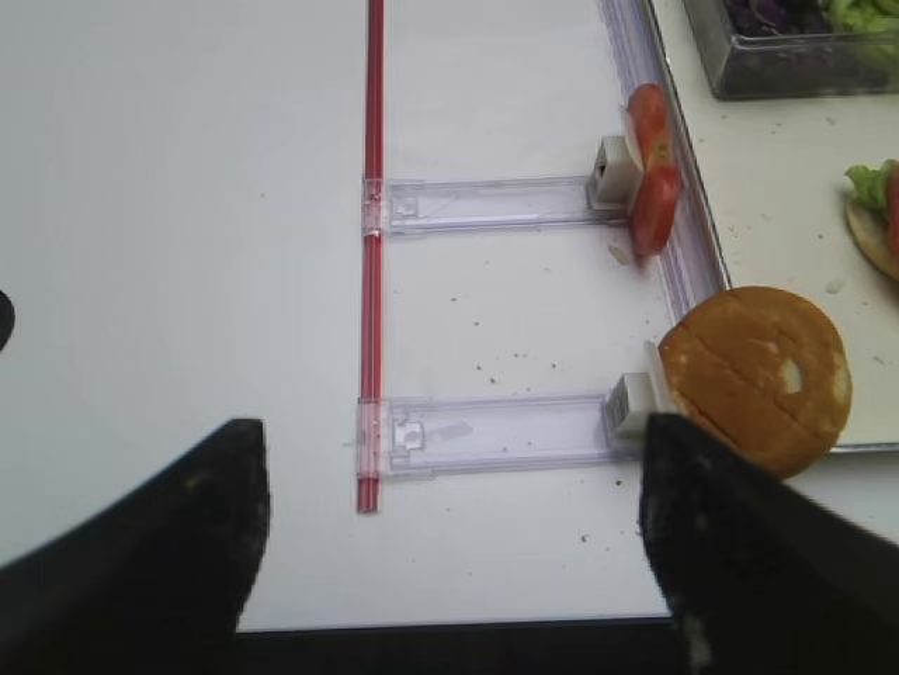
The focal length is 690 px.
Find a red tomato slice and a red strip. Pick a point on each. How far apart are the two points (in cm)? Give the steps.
Red tomato slice: pixel (660, 189), depth ≈ 34.0 cm
Red strip: pixel (370, 485), depth ≈ 32.7 cm
Difference in the image plane ≈ 20.1 cm
Depth difference = 34.0 - 32.7 = 1.3 cm
Distance = √(difference in the image plane² + depth difference²) = √(20.1² + 1.3²) = 20.1 cm
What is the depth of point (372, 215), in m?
0.403
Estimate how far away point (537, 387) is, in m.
0.350
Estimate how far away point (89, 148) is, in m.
0.432
